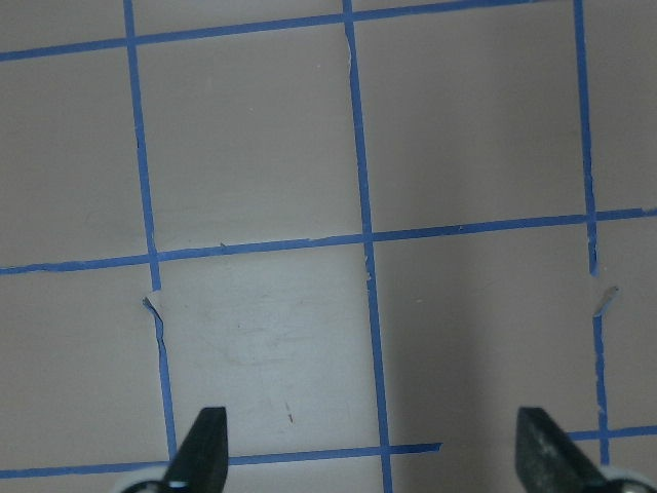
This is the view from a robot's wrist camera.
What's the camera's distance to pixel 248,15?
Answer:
roughly 51.3 centimeters
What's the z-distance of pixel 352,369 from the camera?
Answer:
roughly 53.0 centimeters
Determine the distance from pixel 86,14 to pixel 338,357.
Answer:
roughly 46.9 centimeters
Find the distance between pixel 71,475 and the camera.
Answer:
roughly 54.8 centimeters
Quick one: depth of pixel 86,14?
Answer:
roughly 52.0 centimeters
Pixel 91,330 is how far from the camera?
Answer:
roughly 53.8 centimeters
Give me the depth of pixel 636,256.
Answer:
roughly 51.3 centimeters
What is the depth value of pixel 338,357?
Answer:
roughly 53.0 centimeters
